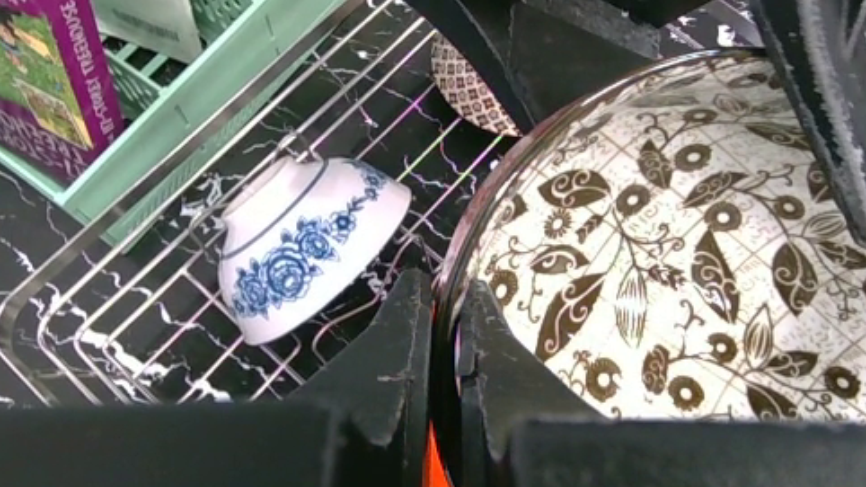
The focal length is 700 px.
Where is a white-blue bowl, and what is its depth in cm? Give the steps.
Pixel: (300, 245)
Edges: (223, 300), (375, 168)
Apparent span = sqrt((375 - 223)**2 + (300 - 168)**2) = 201 px
Actual span ~ 10.0 cm
Distance from the camera = focal length * actual span / apparent span = 700 * 10.0 / 201 = 34.8 cm
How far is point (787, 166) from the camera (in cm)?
14.9
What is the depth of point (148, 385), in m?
0.421
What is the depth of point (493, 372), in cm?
9.2
